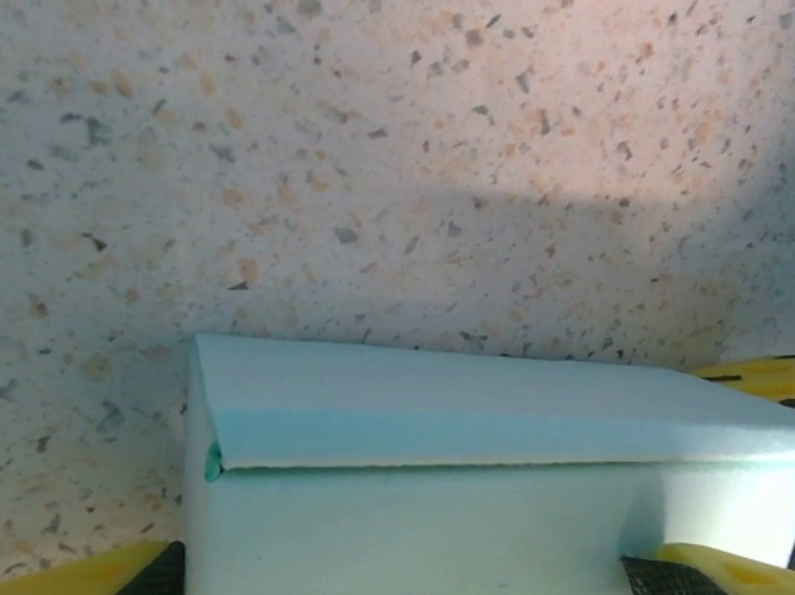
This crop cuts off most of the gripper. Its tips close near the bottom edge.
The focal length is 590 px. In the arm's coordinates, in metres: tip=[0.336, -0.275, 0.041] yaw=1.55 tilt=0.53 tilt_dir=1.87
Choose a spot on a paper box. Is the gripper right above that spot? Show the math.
Paper box: at (488, 435)
Going straight down, the gripper lands at: (420, 573)
Error right in the image ≈ 0.003 m
Error up in the image ≈ 0.029 m
Image right, in the arm's axes = (cos(yaw), sin(yaw)) = (cos(1.55), sin(1.55)) = (0.021, 1.000)
Image up, in the arm's axes = (-sin(yaw), cos(yaw)) = (-1.000, 0.021)
Move = error right × image right + error up × image up = 0.003 × (0.021, 1.000) + 0.029 × (-1.000, 0.021) = (-0.029, 0.004) m
Target = tip + move = (0.336, -0.275) + (-0.029, 0.004) = (0.307, -0.271) m
Distance to move = √((-0.029)² + 0.004²) = 0.029 m
Lined up (within 0.02 m)? 0.029 ≥ 0.02, so no
